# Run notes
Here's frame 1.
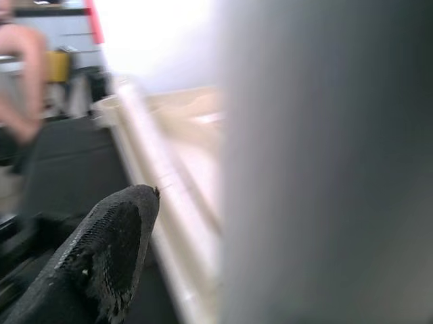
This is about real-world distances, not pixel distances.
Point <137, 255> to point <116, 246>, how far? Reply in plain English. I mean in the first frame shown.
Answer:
Around 1.1 centimeters, point to point.
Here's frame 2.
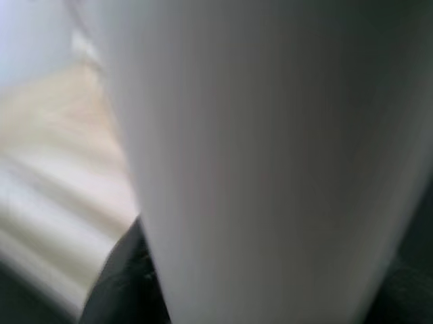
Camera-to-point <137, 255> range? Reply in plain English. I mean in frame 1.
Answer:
Roughly 7.9 centimeters.
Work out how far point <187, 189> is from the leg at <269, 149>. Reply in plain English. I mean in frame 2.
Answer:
roughly 1.9 centimeters
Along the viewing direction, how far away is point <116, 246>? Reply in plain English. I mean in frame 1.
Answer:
Maybe 7.0 centimeters.
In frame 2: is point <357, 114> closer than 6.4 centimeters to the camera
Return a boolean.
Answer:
true
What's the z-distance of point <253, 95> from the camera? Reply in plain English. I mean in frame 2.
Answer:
Roughly 4.6 centimeters.
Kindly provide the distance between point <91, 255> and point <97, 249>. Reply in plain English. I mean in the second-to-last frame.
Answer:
Approximately 0.2 centimeters.
